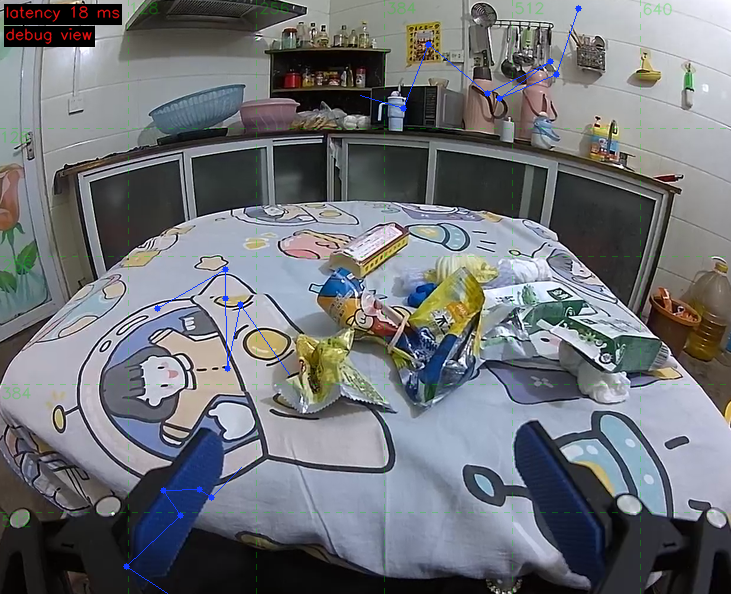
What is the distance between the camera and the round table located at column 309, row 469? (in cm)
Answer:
20.6
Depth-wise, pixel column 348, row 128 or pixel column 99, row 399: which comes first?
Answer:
pixel column 99, row 399
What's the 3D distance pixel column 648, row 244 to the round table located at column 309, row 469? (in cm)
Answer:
149.2
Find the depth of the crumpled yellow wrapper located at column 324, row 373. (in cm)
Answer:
25.3
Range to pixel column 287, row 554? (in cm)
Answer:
18.6
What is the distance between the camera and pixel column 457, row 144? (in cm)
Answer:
151.9
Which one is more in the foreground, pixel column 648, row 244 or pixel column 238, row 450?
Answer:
pixel column 238, row 450
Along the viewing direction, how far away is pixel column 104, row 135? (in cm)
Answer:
147.3
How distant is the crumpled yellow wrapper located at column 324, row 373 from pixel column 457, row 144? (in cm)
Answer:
153.8
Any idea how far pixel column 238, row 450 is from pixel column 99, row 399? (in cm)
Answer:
15.2
